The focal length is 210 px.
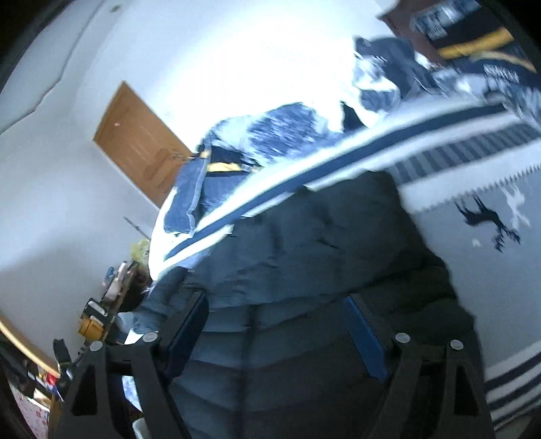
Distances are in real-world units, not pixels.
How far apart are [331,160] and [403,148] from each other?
0.221 m

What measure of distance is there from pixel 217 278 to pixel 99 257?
7.035 feet

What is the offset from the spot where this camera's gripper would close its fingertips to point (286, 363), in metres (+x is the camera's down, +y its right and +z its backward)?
(0.111, 0.015, -0.075)

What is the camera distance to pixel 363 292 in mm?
213

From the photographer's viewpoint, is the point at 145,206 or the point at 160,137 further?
the point at 145,206

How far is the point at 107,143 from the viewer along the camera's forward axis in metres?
1.879

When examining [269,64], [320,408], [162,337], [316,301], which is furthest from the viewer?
[269,64]

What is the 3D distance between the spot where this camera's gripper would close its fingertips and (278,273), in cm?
18.4

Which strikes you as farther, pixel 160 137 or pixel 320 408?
pixel 160 137

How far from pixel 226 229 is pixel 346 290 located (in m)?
0.524

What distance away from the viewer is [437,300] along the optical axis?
0.516 ft

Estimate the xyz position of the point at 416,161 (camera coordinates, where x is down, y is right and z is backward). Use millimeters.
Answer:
(-149, 290, -323)

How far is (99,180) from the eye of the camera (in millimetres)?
1855

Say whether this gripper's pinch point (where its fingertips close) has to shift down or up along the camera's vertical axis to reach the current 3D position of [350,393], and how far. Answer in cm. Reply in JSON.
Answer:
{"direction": "down", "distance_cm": 10.7}

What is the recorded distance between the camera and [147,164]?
6.977 feet

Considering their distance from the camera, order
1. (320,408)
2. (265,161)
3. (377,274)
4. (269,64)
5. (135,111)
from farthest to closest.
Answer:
(135,111) → (269,64) → (265,161) → (377,274) → (320,408)

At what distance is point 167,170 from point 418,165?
2.513 metres

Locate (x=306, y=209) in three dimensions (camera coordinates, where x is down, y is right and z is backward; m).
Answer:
(-0.046, 0.059, -0.355)

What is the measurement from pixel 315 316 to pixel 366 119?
63.7 cm

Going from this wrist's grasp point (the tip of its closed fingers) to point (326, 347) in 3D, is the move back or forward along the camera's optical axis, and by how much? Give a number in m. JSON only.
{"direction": "forward", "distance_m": 0.066}

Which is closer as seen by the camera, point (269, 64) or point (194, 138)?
point (269, 64)

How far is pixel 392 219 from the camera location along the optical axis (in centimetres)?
23.1

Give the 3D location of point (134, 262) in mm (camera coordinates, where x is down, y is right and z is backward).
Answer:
(255, -1317, -1629)

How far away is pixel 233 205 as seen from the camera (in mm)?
805

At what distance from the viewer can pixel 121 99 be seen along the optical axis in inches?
59.10

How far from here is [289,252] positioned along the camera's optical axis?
12.69 inches

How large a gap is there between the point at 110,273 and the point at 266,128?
6.524 ft
